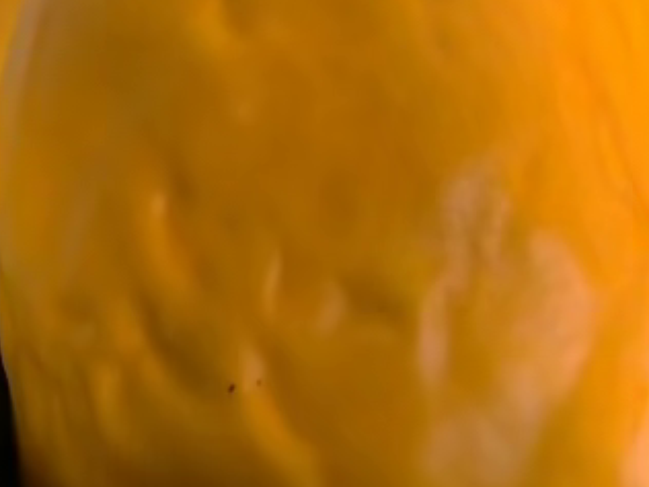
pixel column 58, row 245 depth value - 6 centimetres
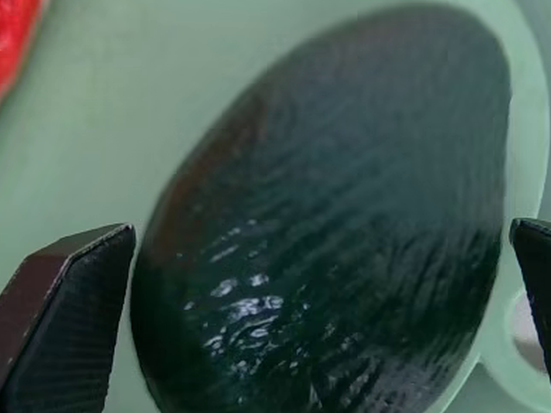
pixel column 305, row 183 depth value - 8 centimetres
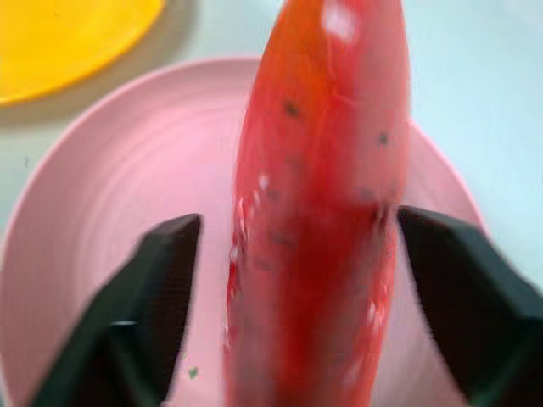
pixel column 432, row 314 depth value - 8 centimetres
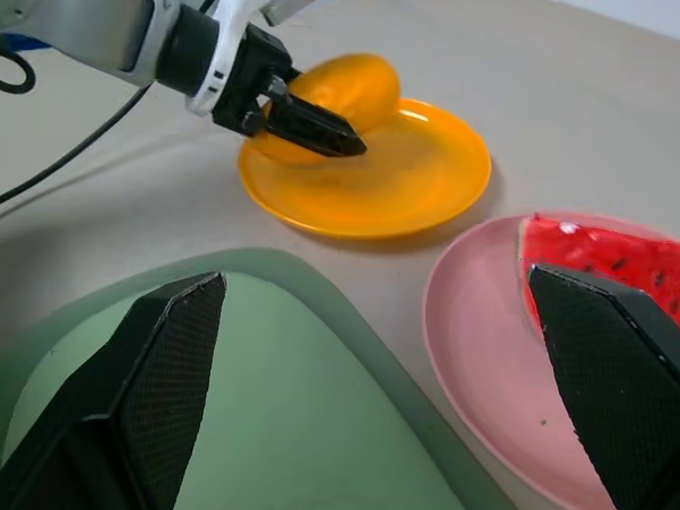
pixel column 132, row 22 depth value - 25 centimetres
